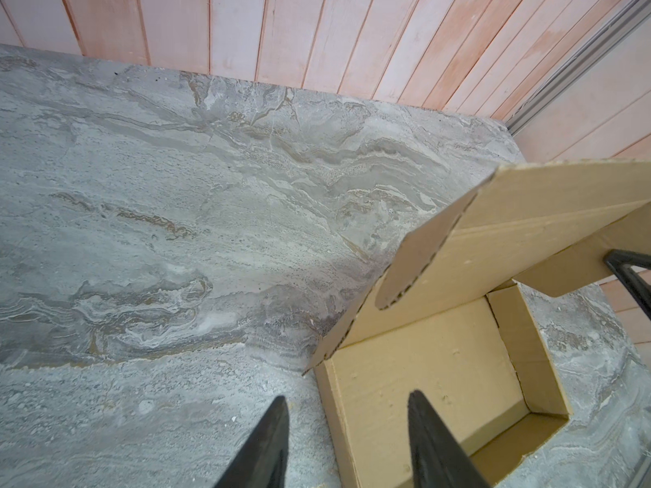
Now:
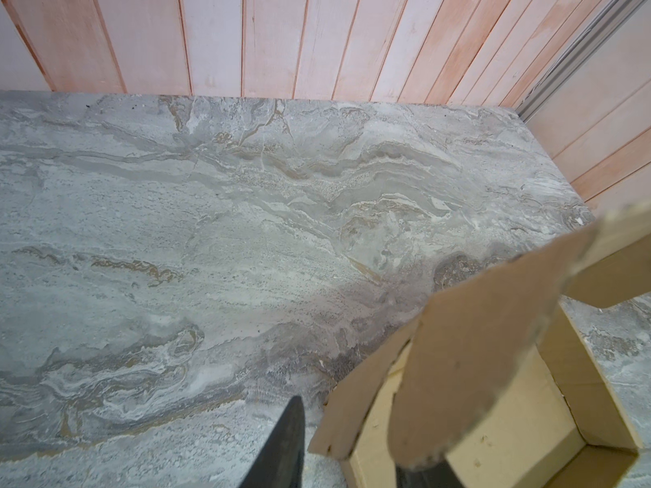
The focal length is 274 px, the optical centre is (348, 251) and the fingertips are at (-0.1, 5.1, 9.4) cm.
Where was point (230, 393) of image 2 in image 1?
[232, 336]
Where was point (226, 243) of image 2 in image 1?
[235, 210]
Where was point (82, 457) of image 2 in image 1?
[107, 371]
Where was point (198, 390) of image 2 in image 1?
[205, 330]
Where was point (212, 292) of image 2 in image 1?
[221, 250]
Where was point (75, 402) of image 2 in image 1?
[102, 327]
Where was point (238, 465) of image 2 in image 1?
[237, 394]
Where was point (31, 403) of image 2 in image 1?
[65, 323]
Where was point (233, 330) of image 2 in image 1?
[238, 285]
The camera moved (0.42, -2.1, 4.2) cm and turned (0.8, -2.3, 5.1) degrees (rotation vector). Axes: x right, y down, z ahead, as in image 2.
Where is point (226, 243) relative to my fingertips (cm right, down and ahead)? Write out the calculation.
Same point in image 1: (235, 210)
Lens distortion: small
With the camera's turn undone = (235, 210) rotated by (-0.8, 2.3, -5.1) degrees = (245, 224)
Parallax in x = 245 - 226 = 19 px
Pixels from centre = 245 - 348 = -103 px
Depth = (focal length * move right - pixels from centre * move ahead) / parallax = (274 * 0.42 - (-103) * 4.2) / 19 = (115.08 - (-432.6)) / 19 = 547.68 / 19 = 28.8 cm
Right of the camera = (x - centre x) * depth / focal length = (226 - 348) * 28.8 / 274 = -12.8 cm
Down from the camera = (y - centre y) * depth / focal length = (243 - 251) * 28.8 / 274 = -0.8 cm
From the fingertips = (right, down, depth) - fingertips = (-12.8, -0.8, 28.8) - (-0.1, 5.1, 9.4) = (-12.7, -5.9, 19.4) cm
If I closed now, would that point be between the fingertips? no
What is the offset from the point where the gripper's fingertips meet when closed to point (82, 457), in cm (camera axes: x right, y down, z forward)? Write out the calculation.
Same point in image 1: (107, 371)
Lens distortion: small
With the camera's turn undone = (107, 371) rotated by (-0.8, 2.3, -5.1) degrees = (136, 392)
Parallax in y = 392 - 457 = -65 px
Pixels from centre = 392 - 251 = 141 px
Depth = (focal length * move down - pixels from centre * move ahead) / parallax = (274 * (-2.1) - 141 * 4.2) / (-65) = (-575.4 - 592.2) / (-65) = -1167.6 / (-65) = 18.0 cm
Right of the camera ~ -17.5 cm
Down from the camera ~ 12.7 cm
From the fingertips = (right, down, depth) - fingertips = (-17.5, 12.7, 18.0) - (-0.1, 5.1, 9.4) = (-17.4, 7.6, 8.6) cm
If I closed now, would that point be between the fingertips? no
